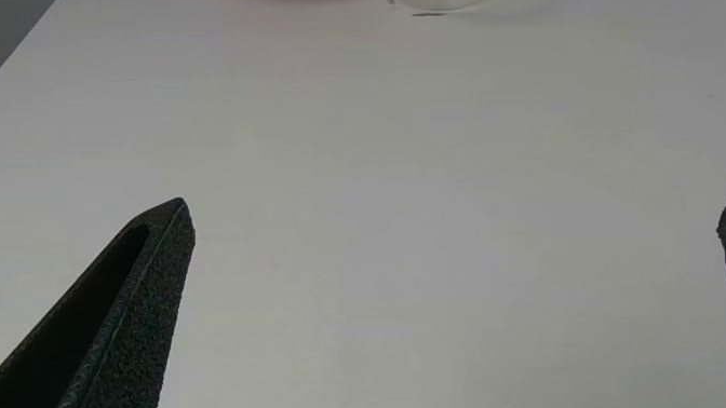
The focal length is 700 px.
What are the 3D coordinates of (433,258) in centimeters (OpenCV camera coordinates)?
(3.1, 2.4, 29.8)

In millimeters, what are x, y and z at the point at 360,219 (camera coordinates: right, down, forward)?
(-1, 8, 321)

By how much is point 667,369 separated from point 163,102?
0.306m

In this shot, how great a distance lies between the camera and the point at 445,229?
0.310 metres

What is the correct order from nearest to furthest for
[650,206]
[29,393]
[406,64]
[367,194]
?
[29,393] < [650,206] < [367,194] < [406,64]

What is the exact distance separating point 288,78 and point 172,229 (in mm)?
314

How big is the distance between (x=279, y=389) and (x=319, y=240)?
0.258ft

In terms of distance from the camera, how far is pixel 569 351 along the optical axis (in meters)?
0.254

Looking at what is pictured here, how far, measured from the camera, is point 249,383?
260mm

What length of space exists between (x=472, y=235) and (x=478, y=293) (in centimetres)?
3.3

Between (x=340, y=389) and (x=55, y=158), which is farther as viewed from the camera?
(x=55, y=158)

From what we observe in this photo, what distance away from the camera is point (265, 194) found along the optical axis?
34.2 centimetres

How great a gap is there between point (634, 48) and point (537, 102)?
81mm

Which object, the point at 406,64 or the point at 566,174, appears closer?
the point at 566,174

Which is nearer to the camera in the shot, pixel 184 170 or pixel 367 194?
pixel 367 194

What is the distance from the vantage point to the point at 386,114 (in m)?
0.381

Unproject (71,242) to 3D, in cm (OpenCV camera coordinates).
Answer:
(-13.5, 1.8, 33.2)

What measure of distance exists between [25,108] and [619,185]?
0.339 metres

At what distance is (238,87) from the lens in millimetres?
415

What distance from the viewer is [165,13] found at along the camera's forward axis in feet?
1.624

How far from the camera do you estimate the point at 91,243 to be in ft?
1.083

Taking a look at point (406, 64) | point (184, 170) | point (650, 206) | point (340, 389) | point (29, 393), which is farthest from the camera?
point (406, 64)

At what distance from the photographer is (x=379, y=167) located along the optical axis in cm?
34.8
